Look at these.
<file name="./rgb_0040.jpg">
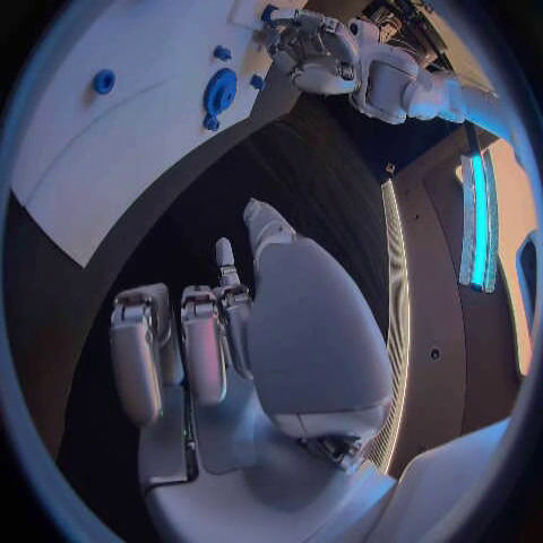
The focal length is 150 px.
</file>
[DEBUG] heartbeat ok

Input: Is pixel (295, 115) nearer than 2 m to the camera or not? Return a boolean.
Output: true
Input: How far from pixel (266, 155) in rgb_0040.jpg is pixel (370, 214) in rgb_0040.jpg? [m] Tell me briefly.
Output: Roughly 1.33 m.
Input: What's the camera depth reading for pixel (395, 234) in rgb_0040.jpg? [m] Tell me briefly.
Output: 1.53 m.
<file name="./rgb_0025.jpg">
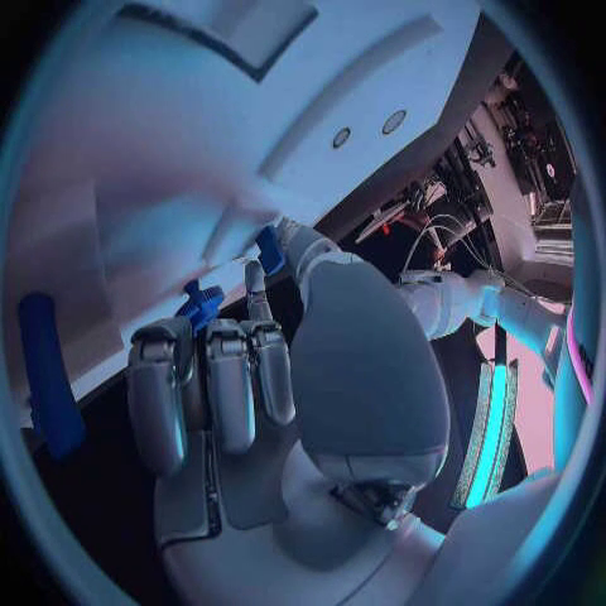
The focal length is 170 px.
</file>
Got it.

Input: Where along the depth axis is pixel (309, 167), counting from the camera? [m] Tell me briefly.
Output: 0.09 m, roughly.
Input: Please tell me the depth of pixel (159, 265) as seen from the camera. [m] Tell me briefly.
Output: Roughly 0.08 m from the viewpoint.
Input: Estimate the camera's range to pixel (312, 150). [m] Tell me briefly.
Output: 0.08 m or so.
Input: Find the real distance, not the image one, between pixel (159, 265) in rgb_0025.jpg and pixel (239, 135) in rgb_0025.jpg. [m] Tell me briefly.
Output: Roughly 0.07 m in a straight line.
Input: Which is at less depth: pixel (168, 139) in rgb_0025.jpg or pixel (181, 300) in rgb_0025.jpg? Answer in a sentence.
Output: Pixel (168, 139) in rgb_0025.jpg is in front.
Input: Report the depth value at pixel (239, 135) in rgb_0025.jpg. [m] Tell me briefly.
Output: Roughly 0.05 m from the viewpoint.
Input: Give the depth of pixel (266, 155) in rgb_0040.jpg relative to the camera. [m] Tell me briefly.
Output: Estimated at 0.94 m.
